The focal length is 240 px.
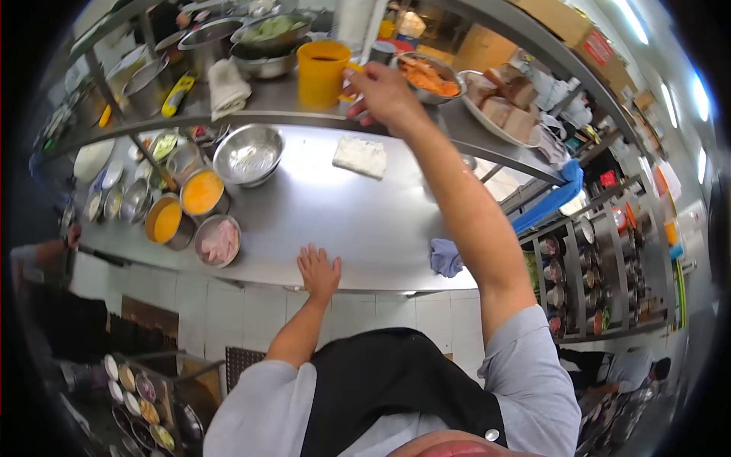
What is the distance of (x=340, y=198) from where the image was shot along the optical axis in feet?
2.916

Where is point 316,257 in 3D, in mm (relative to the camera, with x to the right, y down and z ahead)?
(-164, 86, 720)

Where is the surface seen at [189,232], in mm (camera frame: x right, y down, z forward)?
(-654, 7, 668)

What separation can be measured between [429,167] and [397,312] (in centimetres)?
157.4

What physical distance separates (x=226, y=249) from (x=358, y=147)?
2.089 ft

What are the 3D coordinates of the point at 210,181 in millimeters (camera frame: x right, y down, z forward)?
(-527, -161, 636)

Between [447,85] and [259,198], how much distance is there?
0.708 m

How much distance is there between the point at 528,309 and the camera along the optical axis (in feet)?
0.768

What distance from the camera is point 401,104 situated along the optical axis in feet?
0.876

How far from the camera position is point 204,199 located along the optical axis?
613 mm

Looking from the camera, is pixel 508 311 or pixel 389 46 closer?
pixel 508 311

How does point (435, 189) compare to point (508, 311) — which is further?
point (435, 189)

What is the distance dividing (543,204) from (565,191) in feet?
0.303

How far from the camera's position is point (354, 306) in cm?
154.6

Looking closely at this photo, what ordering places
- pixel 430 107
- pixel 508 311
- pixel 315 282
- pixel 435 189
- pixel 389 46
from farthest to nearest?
pixel 315 282, pixel 430 107, pixel 389 46, pixel 435 189, pixel 508 311

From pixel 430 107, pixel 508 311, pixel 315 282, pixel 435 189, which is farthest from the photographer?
pixel 315 282

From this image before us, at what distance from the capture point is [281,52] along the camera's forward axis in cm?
30.8

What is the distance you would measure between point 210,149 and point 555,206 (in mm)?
1281

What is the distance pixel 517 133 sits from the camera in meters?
0.384

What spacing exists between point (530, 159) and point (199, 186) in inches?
39.59

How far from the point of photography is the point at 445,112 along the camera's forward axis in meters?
0.449

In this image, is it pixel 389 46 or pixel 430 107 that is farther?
pixel 430 107

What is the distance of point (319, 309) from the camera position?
605mm
